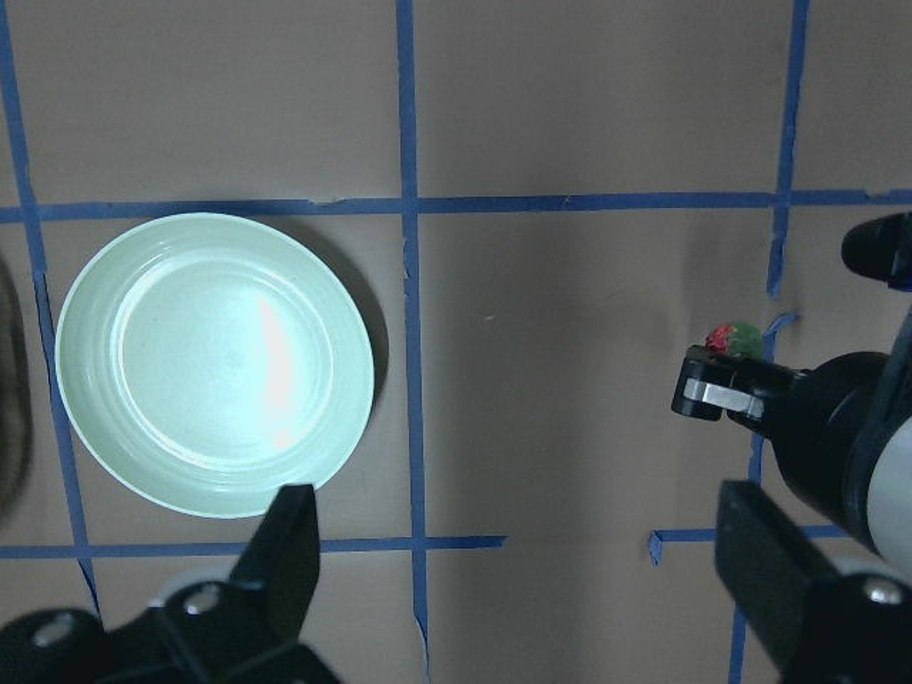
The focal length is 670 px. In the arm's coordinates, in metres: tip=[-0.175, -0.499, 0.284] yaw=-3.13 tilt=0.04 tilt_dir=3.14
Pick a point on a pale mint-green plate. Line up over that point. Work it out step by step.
Pale mint-green plate: at (217, 362)
Where the gripper would land: (475, 308)
Gap right in the picture ~ -0.172 m
Gap up in the picture ~ -0.033 m
Picture right, in the arm's axes = (cos(yaw), sin(yaw)) = (cos(-3.13), sin(-3.13)) = (-1.000, -0.012)
Picture up, in the arm's axes = (-sin(yaw), cos(yaw)) = (0.012, -1.000)
Move = gap right * picture right + gap up * picture up = -0.172 * (-1.000, -0.012) + (-0.033) * (0.012, -1.000) = (0.172, 0.035) m
Goal = tip + move = (-0.175, -0.499) + (0.172, 0.035) = (-0.003, -0.464) m
Distance to move = sqrt(0.172**2 + 0.035**2) = 0.176 m
Lined up before moving (within 0.02 m)? 0.176 >= 0.02, so no
